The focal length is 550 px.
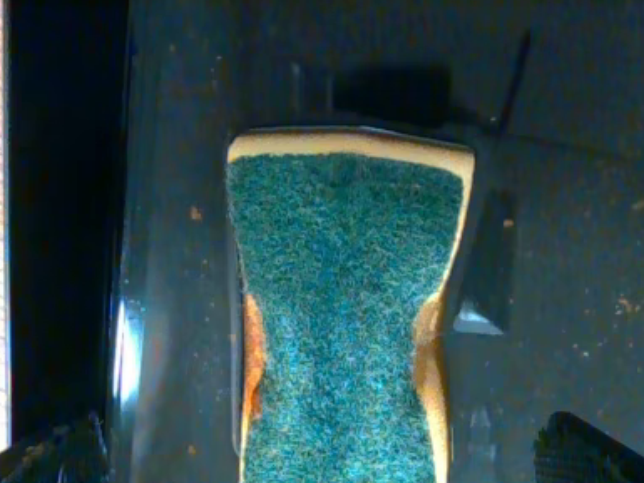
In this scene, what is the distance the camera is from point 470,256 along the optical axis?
0.144 m

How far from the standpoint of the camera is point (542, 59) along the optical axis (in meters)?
0.131

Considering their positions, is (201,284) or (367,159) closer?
(367,159)

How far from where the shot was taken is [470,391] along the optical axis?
0.154 meters

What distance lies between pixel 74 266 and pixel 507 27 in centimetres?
12.2

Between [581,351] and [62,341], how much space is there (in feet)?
0.450

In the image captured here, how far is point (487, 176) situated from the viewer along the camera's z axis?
0.139 metres

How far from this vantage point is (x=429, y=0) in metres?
0.131

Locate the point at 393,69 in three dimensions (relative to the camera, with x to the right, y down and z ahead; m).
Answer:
(0.018, -0.043, 0.135)

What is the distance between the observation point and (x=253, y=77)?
0.458 feet

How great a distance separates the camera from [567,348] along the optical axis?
147 mm

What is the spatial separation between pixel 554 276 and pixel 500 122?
0.043m

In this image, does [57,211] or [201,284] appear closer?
[57,211]

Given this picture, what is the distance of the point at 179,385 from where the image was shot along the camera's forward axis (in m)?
0.164

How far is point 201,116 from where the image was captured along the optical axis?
5.65 inches

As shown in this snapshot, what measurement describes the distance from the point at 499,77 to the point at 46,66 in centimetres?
10.3

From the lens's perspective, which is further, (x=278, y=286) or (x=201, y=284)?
(x=201, y=284)

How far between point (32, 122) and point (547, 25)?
0.118 metres

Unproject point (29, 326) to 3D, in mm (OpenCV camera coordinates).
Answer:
(-67, 19, 122)

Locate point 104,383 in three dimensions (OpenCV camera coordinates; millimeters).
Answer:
(-66, 43, 164)

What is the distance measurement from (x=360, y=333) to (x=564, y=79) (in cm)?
7.9
